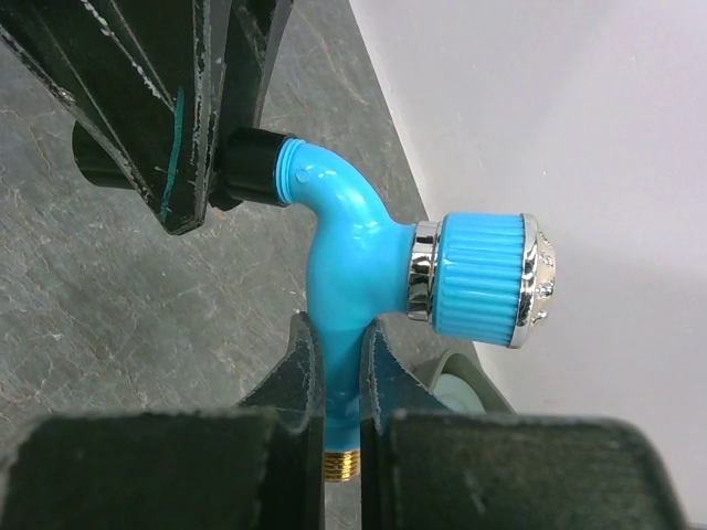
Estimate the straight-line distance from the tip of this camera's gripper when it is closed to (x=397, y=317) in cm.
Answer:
47.7

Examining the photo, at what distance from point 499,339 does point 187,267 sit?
0.349m

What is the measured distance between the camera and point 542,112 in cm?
63.1

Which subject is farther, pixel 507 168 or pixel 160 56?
pixel 507 168

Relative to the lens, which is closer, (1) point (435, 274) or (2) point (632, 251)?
(1) point (435, 274)

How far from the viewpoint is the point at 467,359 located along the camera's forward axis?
0.609 m

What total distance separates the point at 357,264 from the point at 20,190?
0.325 meters

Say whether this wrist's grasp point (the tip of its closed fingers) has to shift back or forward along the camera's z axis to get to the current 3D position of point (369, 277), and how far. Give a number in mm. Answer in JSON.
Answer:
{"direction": "back", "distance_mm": 26}

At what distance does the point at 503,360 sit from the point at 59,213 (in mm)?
693

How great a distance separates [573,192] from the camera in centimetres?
63.5

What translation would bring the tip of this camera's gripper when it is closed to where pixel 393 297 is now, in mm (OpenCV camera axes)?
(14, -12, -26)

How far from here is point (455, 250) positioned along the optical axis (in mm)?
113

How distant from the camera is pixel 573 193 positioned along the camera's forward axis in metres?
0.635

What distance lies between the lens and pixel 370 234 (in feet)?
0.409

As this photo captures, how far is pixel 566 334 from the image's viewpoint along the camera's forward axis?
2.270 ft

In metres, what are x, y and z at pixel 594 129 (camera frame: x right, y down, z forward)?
(0.340, -0.191, 0.599)

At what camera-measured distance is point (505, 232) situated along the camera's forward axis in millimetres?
113

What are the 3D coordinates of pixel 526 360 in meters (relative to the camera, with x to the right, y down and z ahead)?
(0.302, 0.163, 0.744)

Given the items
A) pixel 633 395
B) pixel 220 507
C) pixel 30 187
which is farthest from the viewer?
pixel 633 395

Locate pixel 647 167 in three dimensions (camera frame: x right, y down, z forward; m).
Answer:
(0.398, -0.133, 0.574)

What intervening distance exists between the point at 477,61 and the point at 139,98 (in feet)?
2.170

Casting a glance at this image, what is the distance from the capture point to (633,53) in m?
0.553

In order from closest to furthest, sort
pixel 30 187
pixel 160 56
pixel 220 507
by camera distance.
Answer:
pixel 220 507, pixel 160 56, pixel 30 187

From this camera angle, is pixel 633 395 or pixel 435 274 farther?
pixel 633 395

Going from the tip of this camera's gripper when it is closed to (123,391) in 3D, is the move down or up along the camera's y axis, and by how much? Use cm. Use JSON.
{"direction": "down", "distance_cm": 7.9}

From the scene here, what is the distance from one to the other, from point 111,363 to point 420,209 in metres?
0.534

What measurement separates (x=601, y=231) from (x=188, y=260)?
565mm
